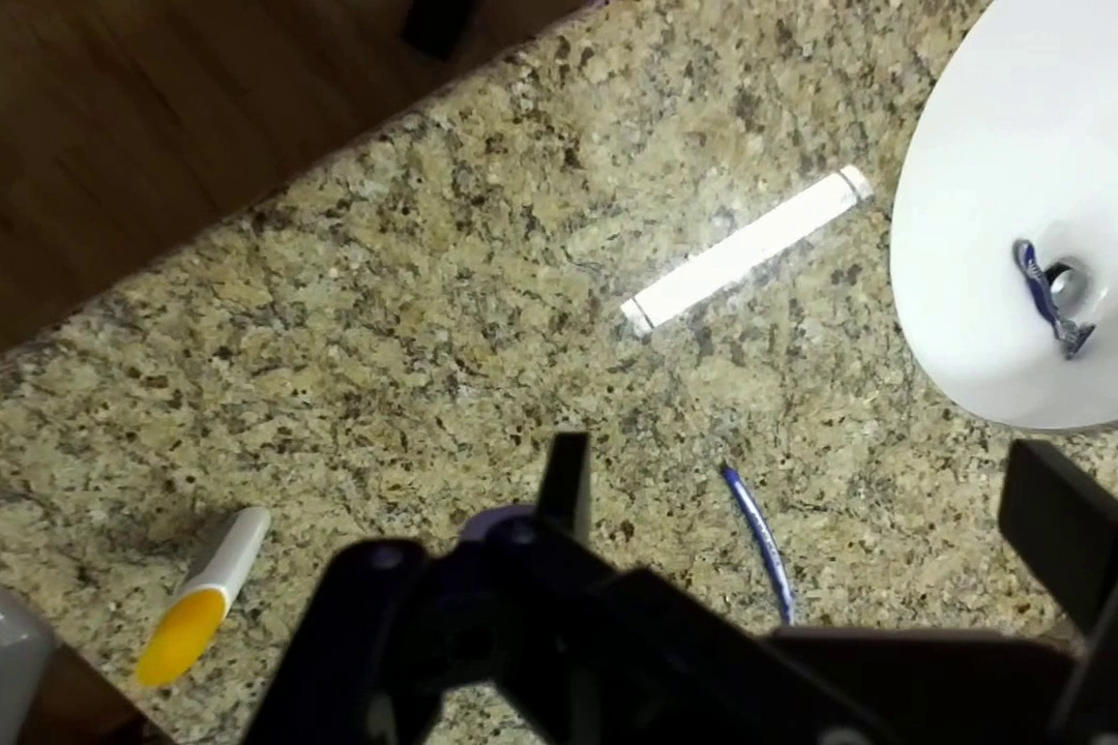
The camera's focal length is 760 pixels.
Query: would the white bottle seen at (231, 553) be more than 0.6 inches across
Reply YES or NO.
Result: YES.
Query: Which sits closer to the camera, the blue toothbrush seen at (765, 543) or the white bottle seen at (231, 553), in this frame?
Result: white bottle
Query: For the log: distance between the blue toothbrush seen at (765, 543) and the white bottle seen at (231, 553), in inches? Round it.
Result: 12
